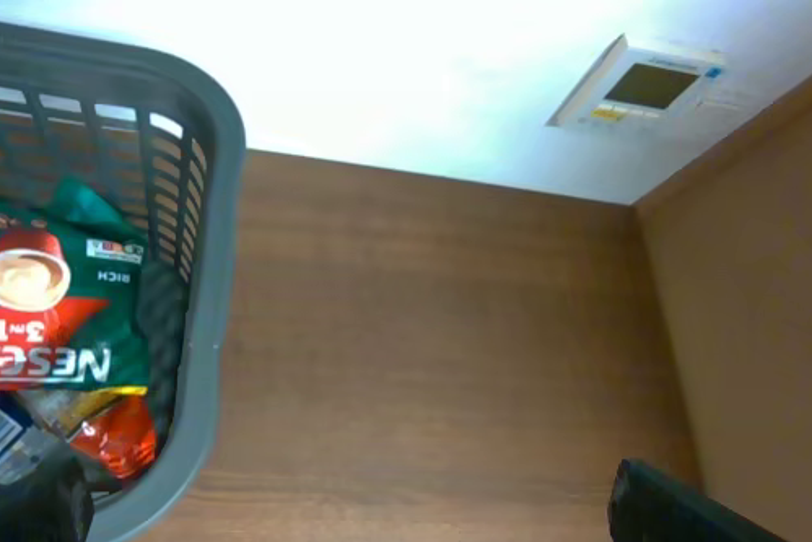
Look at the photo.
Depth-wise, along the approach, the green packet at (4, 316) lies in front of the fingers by 26.4 cm.
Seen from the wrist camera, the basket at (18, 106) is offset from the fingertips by 23.8 cm to the left.
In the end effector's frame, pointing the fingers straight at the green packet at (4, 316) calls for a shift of 25.4 cm to the left and 10.3 cm down.
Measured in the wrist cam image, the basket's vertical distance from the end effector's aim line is 3.6 cm up.
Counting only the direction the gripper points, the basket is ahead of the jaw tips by 31.7 cm.
